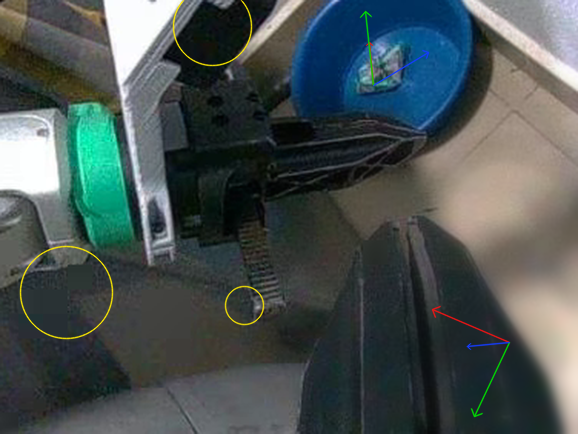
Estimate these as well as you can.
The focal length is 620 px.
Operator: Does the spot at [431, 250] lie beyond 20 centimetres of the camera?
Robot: nope
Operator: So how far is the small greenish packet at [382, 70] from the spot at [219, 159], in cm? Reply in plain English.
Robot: As the crow flies, the small greenish packet at [382, 70] to the spot at [219, 159] is 76.8 centimetres.
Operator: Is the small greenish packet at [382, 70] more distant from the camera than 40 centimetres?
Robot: yep
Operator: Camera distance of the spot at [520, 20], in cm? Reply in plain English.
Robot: The distance between the lens and the spot at [520, 20] is 73.2 centimetres.
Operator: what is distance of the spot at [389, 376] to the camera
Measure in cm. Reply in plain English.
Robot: Seen from the camera, the spot at [389, 376] lies at a depth of 7.3 centimetres.
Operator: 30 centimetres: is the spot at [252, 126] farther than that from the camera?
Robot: nope
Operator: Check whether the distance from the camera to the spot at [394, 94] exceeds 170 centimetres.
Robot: nope
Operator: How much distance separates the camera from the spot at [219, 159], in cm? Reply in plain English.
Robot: The z-distance from the camera to the spot at [219, 159] is 23.7 centimetres.
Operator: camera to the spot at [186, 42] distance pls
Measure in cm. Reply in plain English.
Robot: The camera is separated from the spot at [186, 42] by 17.8 centimetres.
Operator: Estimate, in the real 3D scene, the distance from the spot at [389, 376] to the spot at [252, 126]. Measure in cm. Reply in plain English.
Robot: The spot at [389, 376] and the spot at [252, 126] sit about 17.7 centimetres from each other.
